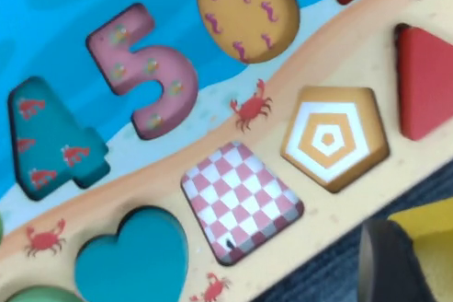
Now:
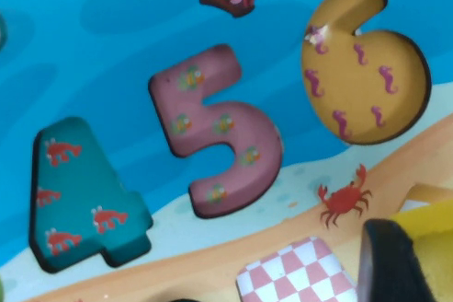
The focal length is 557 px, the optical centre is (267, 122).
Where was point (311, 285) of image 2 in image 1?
[242, 182]
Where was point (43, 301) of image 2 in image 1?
[34, 224]
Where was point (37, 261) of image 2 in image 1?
[24, 193]
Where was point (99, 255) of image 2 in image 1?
[72, 181]
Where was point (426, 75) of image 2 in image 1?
[295, 2]
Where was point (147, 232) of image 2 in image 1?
[105, 157]
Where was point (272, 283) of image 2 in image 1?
[211, 185]
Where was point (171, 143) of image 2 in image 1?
[112, 86]
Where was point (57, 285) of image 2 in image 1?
[43, 210]
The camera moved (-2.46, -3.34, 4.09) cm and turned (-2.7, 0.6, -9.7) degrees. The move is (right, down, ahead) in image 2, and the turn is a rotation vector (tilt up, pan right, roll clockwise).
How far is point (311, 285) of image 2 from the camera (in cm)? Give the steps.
Same point in image 1: (242, 182)
Lens distortion: small
With the camera's turn undone = (242, 182) rotated by (2.7, -0.6, 9.7) degrees = (229, 150)
Parallax in y = 150 - 285 = -135 px
Pixels from centre = 150 - 122 = 28 px
Depth = (focal length × move down - pixels from centre × move ahead) / parallax = (557 × (-3.34) - 28 × 4.09) / (-135) = (-1860.38 - 114.52) / (-135) = -1974.9 / (-135) = 14.6 cm
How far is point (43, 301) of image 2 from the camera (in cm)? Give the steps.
Same point in image 1: (34, 224)
Lens distortion: small
With the camera's turn undone = (34, 224) rotated by (2.7, -0.6, 9.7) degrees = (17, 157)
Parallax in y = 157 - 301 = -144 px
Pixels from centre = 157 - 122 = 35 px
Depth = (focal length × move down - pixels from centre × move ahead) / parallax = (557 × (-3.34) - 35 × 4.09) / (-144) = (-1860.38 - 143.15) / (-144) = -2003.53 / (-144) = 13.9 cm
